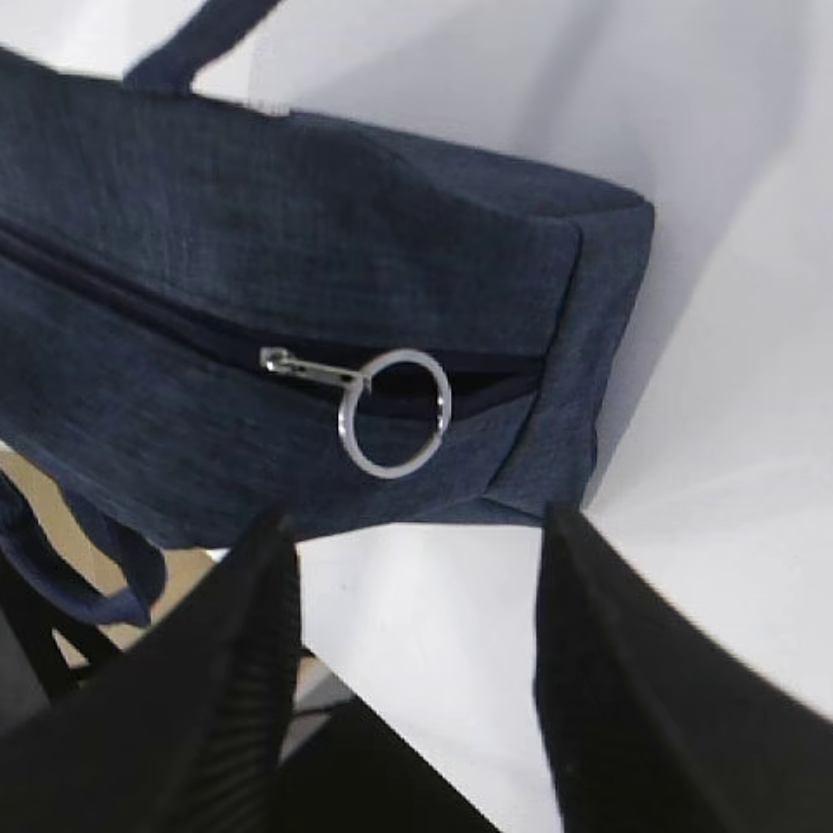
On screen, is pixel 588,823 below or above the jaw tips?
below
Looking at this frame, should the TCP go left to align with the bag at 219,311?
yes
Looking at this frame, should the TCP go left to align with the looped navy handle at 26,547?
yes
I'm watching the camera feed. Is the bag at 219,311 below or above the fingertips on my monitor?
above
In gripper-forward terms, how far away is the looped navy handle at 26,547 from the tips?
about 17.0 centimeters
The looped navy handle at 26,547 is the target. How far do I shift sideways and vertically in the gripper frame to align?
left: 14.0 centimeters, then down: 11.4 centimeters
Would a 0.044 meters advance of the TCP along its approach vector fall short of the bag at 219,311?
yes
